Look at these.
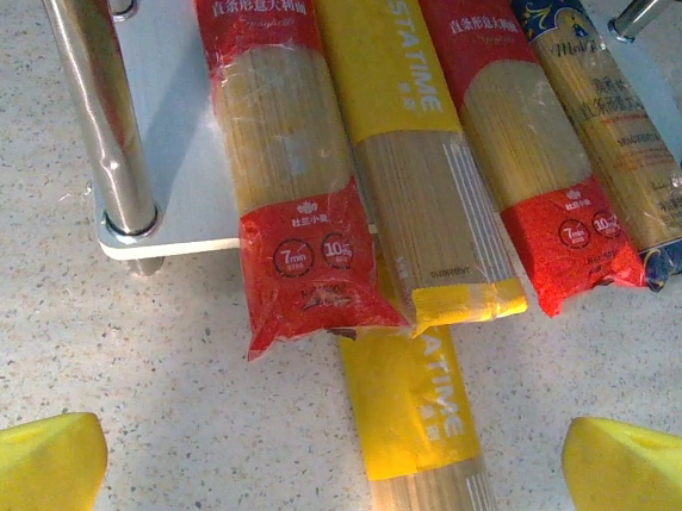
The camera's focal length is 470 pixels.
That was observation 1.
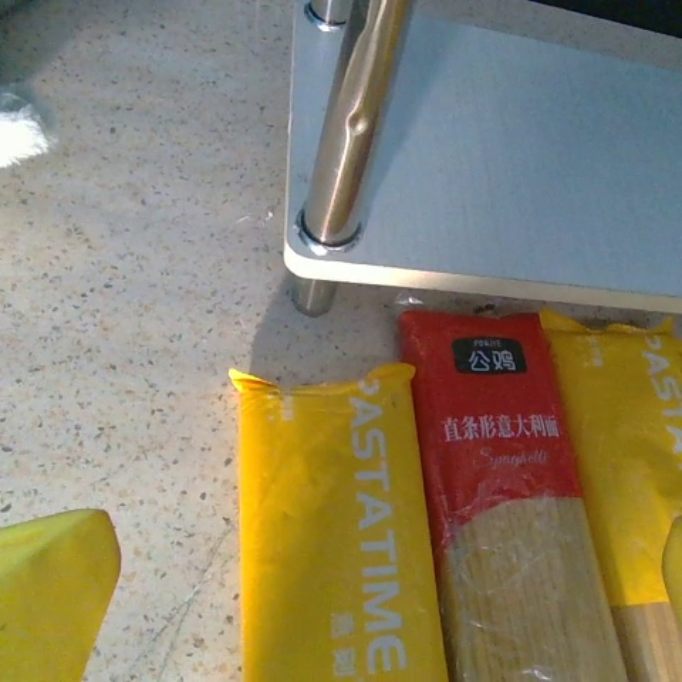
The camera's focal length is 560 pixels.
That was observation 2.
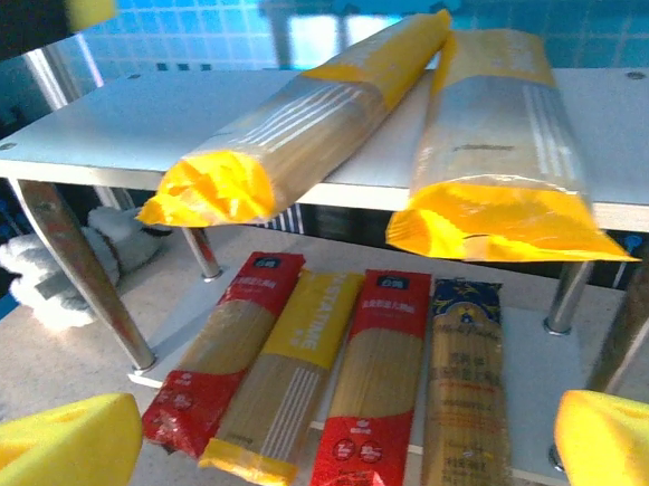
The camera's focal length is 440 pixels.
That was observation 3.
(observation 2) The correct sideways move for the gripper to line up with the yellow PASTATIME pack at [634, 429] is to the right.
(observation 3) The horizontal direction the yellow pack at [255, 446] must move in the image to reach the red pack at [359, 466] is right.
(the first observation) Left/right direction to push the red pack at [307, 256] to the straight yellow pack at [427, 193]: right.
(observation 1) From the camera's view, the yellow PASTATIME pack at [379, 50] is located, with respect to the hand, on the right.
